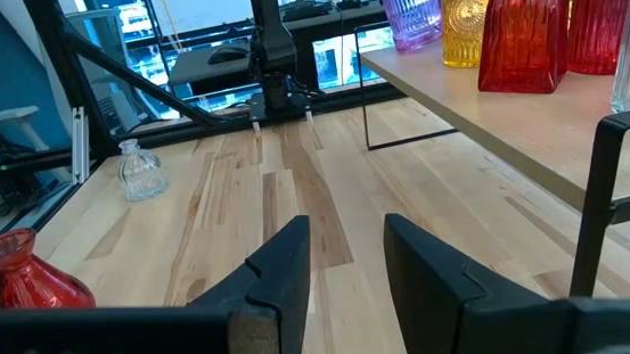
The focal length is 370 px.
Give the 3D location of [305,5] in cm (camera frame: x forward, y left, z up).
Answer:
(121.7, 3.0, 57.6)

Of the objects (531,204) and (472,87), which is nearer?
(472,87)

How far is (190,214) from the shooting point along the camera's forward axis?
1.585 feet

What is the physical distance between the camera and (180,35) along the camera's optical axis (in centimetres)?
306.7

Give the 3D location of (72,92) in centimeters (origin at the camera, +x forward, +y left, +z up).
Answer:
(67.1, 44.7, 15.6)

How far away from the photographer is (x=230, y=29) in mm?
3049

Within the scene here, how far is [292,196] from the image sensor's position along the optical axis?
0.483m

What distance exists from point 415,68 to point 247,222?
257mm

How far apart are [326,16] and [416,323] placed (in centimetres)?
115.7

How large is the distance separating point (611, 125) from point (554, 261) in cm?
22.4

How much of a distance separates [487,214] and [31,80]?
10.120 feet

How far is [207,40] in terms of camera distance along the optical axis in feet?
10.119

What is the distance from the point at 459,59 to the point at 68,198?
604 millimetres

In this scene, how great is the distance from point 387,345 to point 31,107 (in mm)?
1952

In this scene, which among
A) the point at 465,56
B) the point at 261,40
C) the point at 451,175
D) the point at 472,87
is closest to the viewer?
the point at 472,87

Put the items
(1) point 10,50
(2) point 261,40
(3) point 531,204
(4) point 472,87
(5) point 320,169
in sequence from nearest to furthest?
(4) point 472,87, (3) point 531,204, (5) point 320,169, (2) point 261,40, (1) point 10,50

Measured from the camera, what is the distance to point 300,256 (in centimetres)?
8.0

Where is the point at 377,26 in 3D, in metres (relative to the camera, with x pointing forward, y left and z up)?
(1.100, -0.189, 0.454)

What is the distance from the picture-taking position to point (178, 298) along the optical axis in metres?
0.350

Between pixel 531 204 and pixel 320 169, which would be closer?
pixel 531 204

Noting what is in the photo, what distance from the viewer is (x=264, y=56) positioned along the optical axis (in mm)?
662

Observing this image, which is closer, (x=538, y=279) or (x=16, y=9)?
(x=538, y=279)

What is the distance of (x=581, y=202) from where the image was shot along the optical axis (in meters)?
0.157
